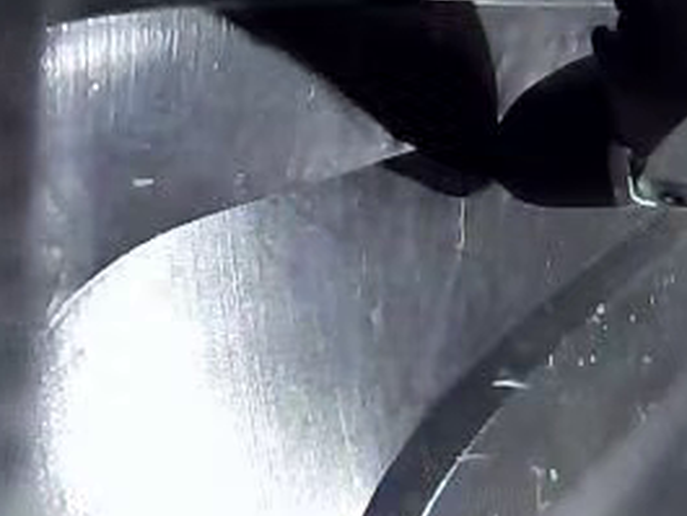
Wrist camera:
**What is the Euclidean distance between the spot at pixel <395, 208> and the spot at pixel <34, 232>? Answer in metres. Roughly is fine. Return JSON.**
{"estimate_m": 0.05}

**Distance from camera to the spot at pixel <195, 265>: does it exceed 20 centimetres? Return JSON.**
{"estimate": false}

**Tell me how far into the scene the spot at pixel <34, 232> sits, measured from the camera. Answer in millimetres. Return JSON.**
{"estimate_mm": 66}

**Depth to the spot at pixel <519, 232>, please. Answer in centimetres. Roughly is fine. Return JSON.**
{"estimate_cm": 12}

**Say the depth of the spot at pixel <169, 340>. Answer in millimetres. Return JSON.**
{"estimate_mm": 81}

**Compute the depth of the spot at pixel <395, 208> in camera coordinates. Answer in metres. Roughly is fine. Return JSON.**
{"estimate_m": 0.10}

